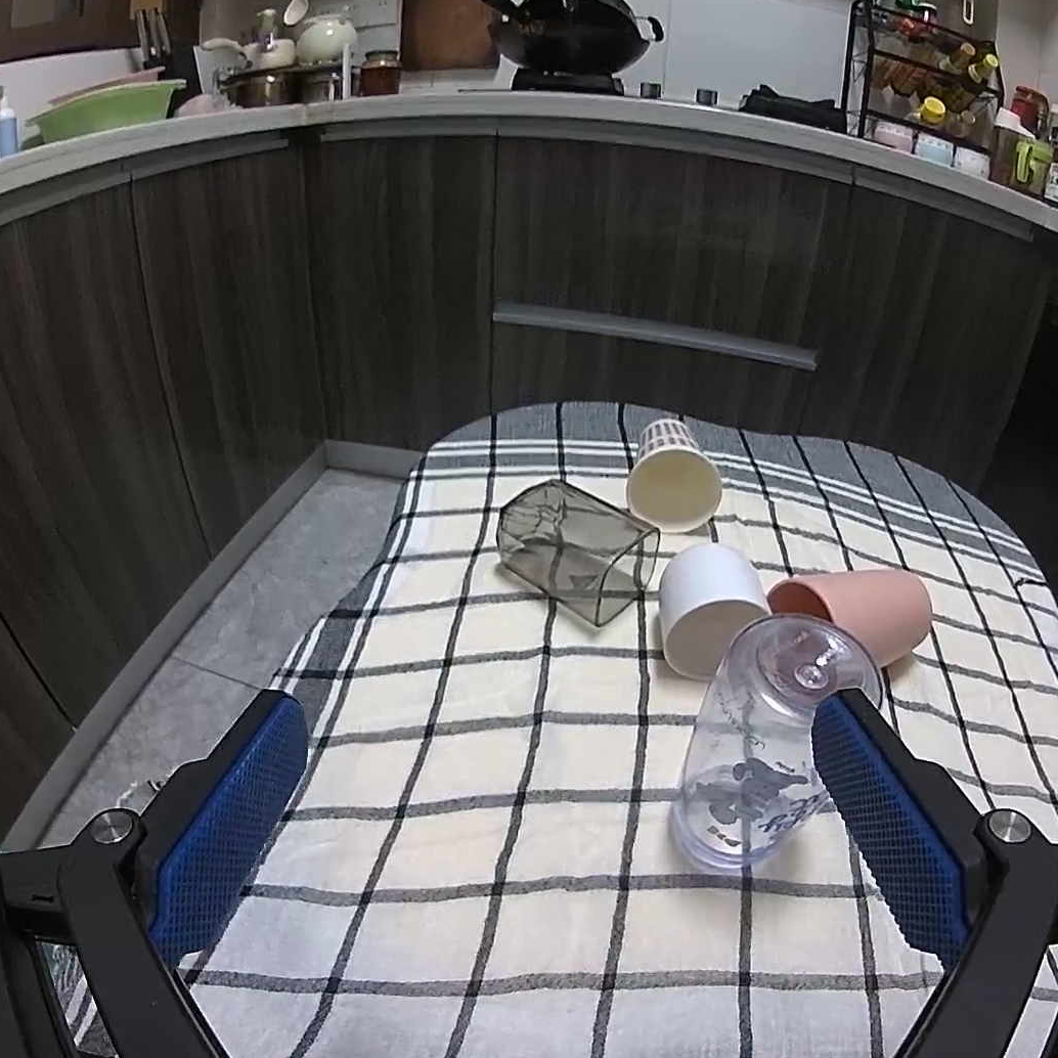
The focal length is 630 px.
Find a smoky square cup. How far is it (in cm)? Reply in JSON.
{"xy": [572, 558], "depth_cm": 39.0}
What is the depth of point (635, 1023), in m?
0.206
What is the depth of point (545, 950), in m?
0.235
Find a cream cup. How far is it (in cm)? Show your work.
Position in the image: (670, 480)
Edge pixels: (635, 463), (722, 491)
Span in the image = sqrt((722 - 635)^2 + (491 - 463)^2) = 91 px
Actual span: about 7.2 cm
Distance from the camera = focal length * actual span / span in the image = 630 * 7.2 / 91 = 49.8 cm
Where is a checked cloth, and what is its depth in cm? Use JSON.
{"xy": [463, 745], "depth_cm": 32.8}
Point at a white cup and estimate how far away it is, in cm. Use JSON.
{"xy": [707, 605], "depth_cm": 34.5}
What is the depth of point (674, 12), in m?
1.137
